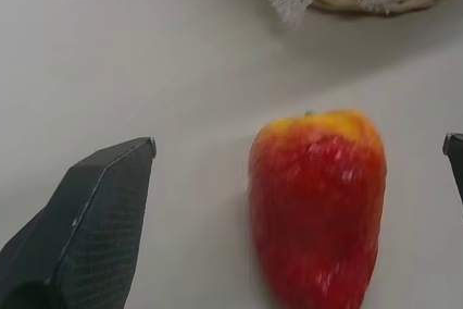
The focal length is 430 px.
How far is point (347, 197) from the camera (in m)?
0.126
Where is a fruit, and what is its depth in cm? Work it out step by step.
Location: (317, 210)
Edges: (250, 218), (380, 218)
Size in the image = 380 - 250 = 130 px
Actual size ≈ 4.1 cm
Depth = focal length · actual size / size in the image = 430 · 4.1 / 130 = 13.6 cm
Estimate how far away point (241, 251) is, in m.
0.145
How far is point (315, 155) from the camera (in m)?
0.128
